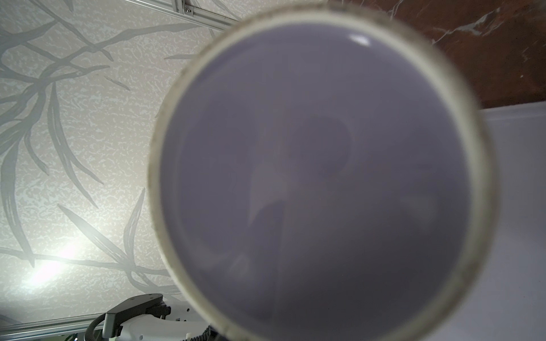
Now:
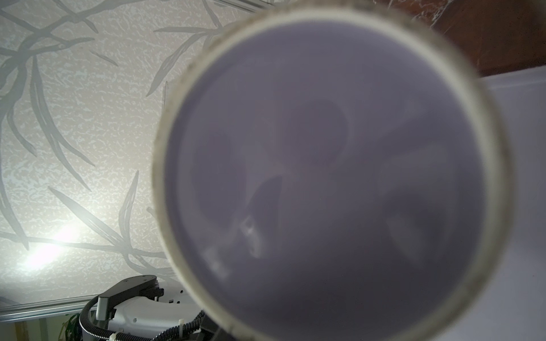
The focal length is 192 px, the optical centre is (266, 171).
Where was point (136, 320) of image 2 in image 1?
[142, 337]
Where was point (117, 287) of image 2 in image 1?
[122, 305]
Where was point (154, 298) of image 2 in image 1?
[161, 316]
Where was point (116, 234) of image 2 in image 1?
[120, 251]
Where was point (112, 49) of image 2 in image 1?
[125, 75]
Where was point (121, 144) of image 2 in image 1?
[129, 163]
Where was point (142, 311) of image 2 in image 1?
[149, 328]
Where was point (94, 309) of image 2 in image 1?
[99, 327]
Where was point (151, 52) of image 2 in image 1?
[161, 78]
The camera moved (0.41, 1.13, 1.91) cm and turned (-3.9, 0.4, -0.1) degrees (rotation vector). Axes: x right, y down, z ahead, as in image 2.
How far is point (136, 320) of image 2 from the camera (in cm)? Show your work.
Same point in image 1: (142, 337)
Lens distortion: small, but non-square pixels can throw off triangulation
Depth ≈ 27.7 cm
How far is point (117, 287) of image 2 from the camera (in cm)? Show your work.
Same point in image 1: (122, 305)
Lens distortion: small, but non-square pixels can throw off triangulation
Depth ≈ 33.7 cm
